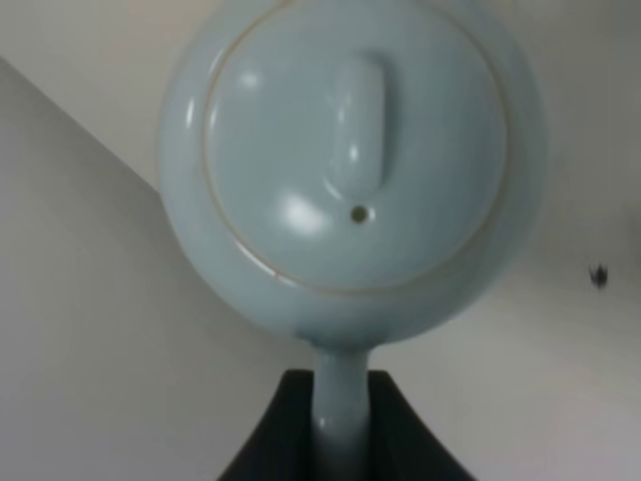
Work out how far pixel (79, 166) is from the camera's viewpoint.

Approx. 0.463 meters.

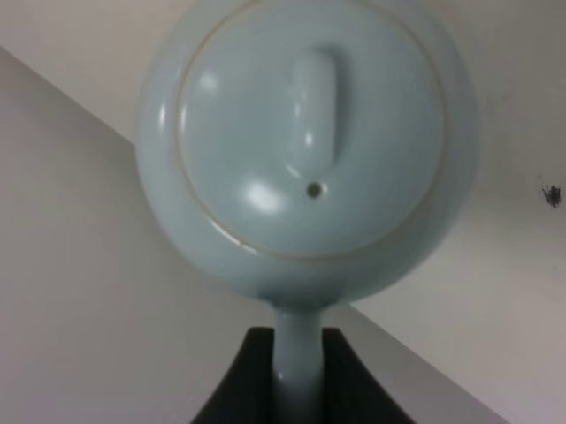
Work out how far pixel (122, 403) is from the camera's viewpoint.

Approx. 0.374 meters.

